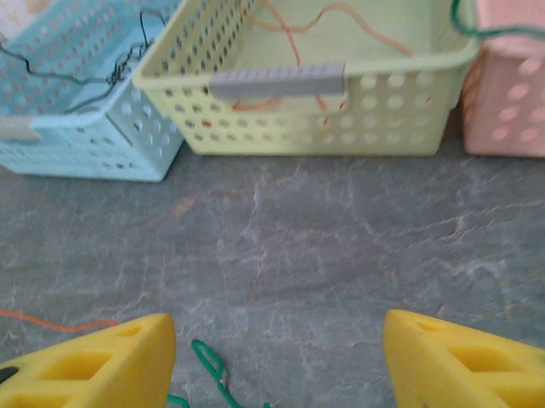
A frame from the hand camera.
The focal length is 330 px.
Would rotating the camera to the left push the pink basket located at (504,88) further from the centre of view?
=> yes
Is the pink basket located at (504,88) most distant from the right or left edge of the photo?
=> left
